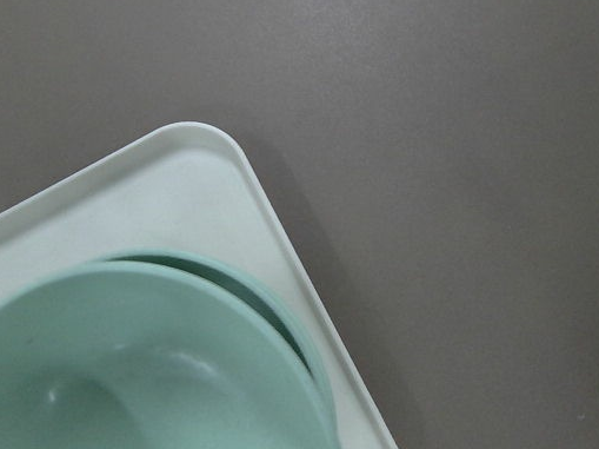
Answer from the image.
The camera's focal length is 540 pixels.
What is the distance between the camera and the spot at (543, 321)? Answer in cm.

Approximately 25.7 centimetres.

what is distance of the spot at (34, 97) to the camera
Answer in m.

I'd say 0.303 metres.

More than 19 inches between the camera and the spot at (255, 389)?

No.

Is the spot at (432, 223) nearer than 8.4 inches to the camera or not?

No.

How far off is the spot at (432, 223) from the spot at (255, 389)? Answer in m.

Best guess: 0.119 metres.

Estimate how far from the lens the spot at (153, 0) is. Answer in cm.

Estimated at 30.5 centimetres.

